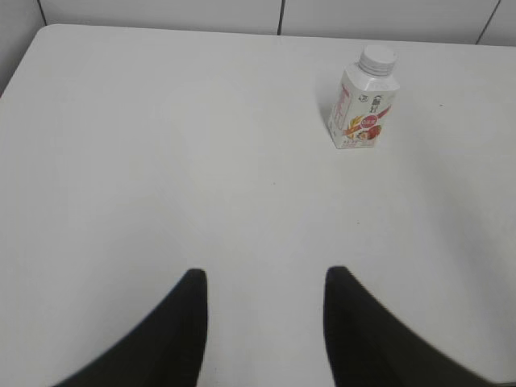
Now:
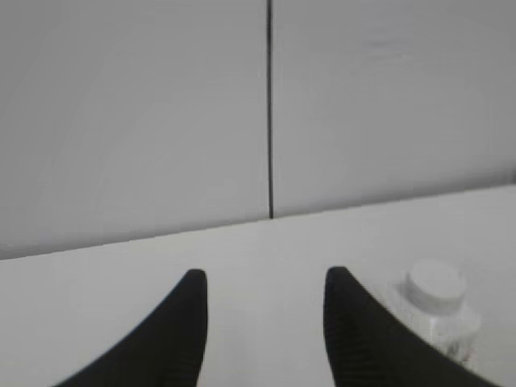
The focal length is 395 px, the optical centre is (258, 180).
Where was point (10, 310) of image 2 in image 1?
[130, 60]
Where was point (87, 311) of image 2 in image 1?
[181, 73]
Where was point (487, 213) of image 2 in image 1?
[471, 87]
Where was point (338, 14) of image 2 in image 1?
out of view
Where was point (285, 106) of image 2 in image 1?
out of view
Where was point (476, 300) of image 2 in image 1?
[434, 127]
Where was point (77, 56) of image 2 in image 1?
out of view
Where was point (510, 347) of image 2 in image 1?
[442, 152]
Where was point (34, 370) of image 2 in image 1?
[149, 92]
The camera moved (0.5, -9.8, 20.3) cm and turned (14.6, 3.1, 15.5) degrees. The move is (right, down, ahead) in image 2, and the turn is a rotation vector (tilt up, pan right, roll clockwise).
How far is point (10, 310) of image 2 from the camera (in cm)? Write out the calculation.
Match in image 1: (130, 60)
Lens distortion: small
With the camera's turn undone = (130, 60) rotated by (-14.6, -3.1, -15.5) degrees = (97, 202)
Disparity in y = 202 - 310 = -108 px
Pixels from centre = 202 - 180 = 22 px
Depth = (focal length · move down - pixels from centre · move ahead) / disparity = (395 · (-9.8) - 22 · 20.3) / (-108) = (-3871 - 446.6) / (-108) = -4317.6 / (-108) = 40.0 cm
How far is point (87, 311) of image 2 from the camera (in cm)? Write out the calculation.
Match in image 1: (181, 73)
Lens distortion: small
With the camera's turn undone = (181, 73) rotated by (-14.6, -3.1, -15.5) degrees = (149, 201)
Disparity in y = 201 - 311 = -110 px
Pixels from centre = 201 - 180 = 21 px
Depth = (focal length · move down - pixels from centre · move ahead) / disparity = (395 · (-9.8) - 21 · 20.3) / (-110) = (-3871 - 426.3) / (-110) = -4297.3 / (-110) = 39.1 cm
